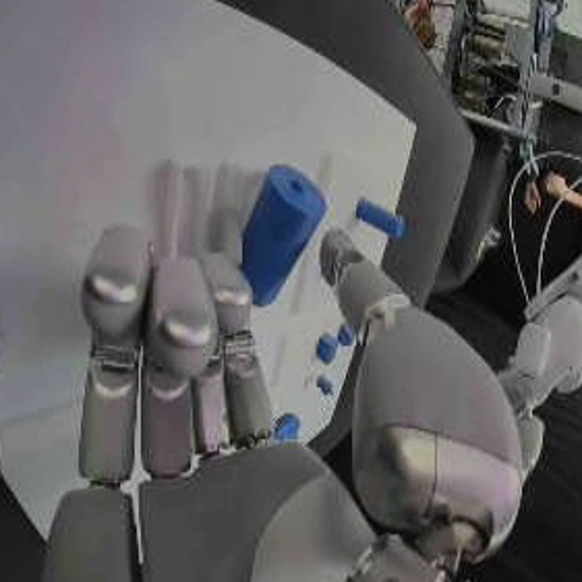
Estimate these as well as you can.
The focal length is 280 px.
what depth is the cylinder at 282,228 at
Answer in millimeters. 135 millimeters.
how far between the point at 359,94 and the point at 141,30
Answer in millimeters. 161 millimeters.
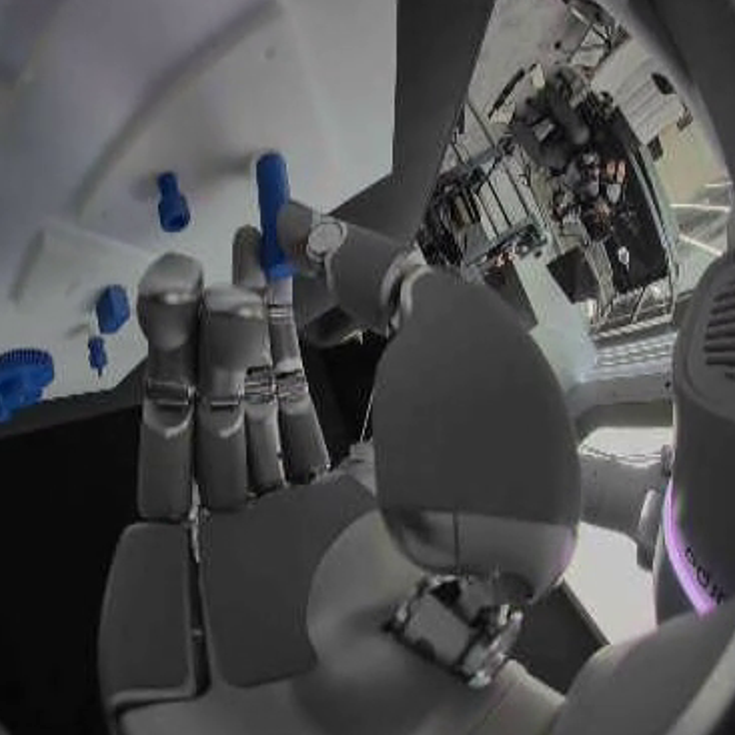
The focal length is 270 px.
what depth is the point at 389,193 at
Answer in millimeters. 249 millimeters.
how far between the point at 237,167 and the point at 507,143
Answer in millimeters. 3102 millimeters.
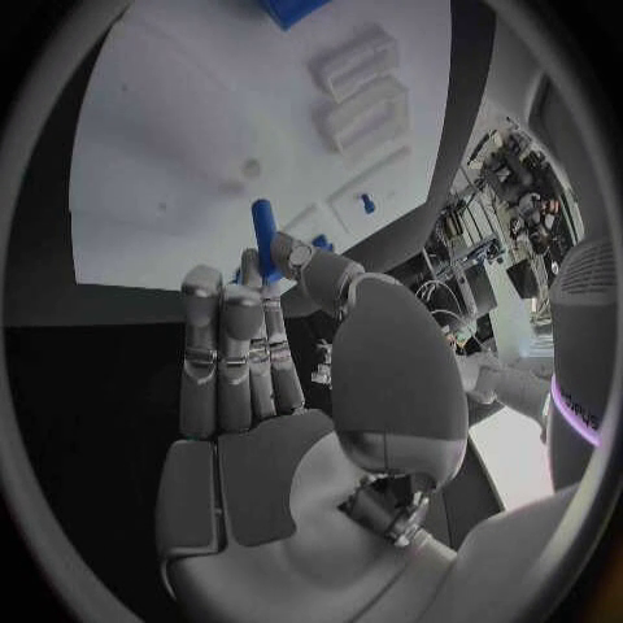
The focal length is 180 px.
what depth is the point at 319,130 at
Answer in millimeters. 112 millimeters.
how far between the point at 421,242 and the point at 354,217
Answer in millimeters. 410 millimeters.
